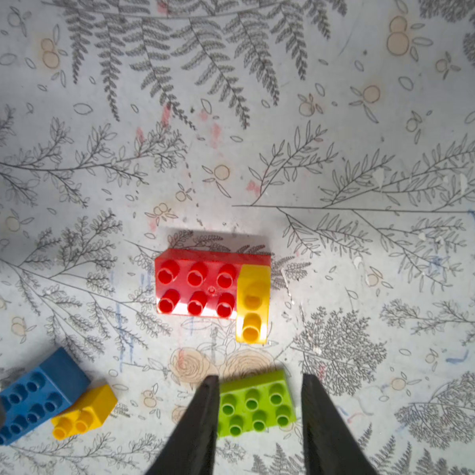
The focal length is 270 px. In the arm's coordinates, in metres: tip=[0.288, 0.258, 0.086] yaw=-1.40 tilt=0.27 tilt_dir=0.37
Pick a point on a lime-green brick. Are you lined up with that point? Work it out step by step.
Lime-green brick: at (256, 408)
Going straight down, the gripper lands at: (265, 336)
Error right in the image ≈ -0.006 m
Error up in the image ≈ -0.063 m
Image right, in the arm's axes = (cos(yaw), sin(yaw)) = (cos(-1.40), sin(-1.40)) = (0.170, -0.985)
Image up, in the arm's axes = (-sin(yaw), cos(yaw)) = (0.985, 0.170)
Move = error right × image right + error up × image up = -0.006 × (0.170, -0.985) + (-0.063) × (0.985, 0.170) = (-0.063, -0.005) m
Goal = tip + move = (0.288, 0.258) + (-0.063, -0.005) = (0.225, 0.253) m
Length of the move = √((-0.063)² + (-0.005)²) = 0.063 m
Lined up (within 0.02 m)? 0.063 ≥ 0.02, so no
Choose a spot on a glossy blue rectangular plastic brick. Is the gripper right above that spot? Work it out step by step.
Glossy blue rectangular plastic brick: at (45, 391)
Going straight down, the gripper lands at: (265, 336)
Error right in the image ≈ -0.140 m
Error up in the image ≈ -0.055 m
Image right, in the arm's axes = (cos(yaw), sin(yaw)) = (cos(-1.40), sin(-1.40)) = (0.170, -0.985)
Image up, in the arm's axes = (-sin(yaw), cos(yaw)) = (0.985, 0.170)
Move = error right × image right + error up × image up = -0.140 × (0.170, -0.985) + (-0.055) × (0.985, 0.170) = (-0.078, 0.129) m
Goal = tip + move = (0.288, 0.258) + (-0.078, 0.129) = (0.210, 0.387) m
Length of the move = √((-0.078)² + 0.129²) = 0.151 m
Lined up (within 0.02 m)? 0.151 ≥ 0.02, so no
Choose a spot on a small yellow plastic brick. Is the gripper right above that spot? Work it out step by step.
Small yellow plastic brick: at (90, 409)
Going straight down, the gripper lands at: (265, 336)
Error right in the image ≈ -0.113 m
Error up in the image ≈ -0.067 m
Image right, in the arm's axes = (cos(yaw), sin(yaw)) = (cos(-1.40), sin(-1.40)) = (0.170, -0.985)
Image up, in the arm's axes = (-sin(yaw), cos(yaw)) = (0.985, 0.170)
Move = error right × image right + error up × image up = -0.113 × (0.170, -0.985) + (-0.067) × (0.985, 0.170) = (-0.085, 0.100) m
Goal = tip + move = (0.288, 0.258) + (-0.085, 0.100) = (0.203, 0.358) m
Length of the move = √((-0.085)² + 0.100²) = 0.131 m
Lined up (within 0.02 m)? 0.131 ≥ 0.02, so no
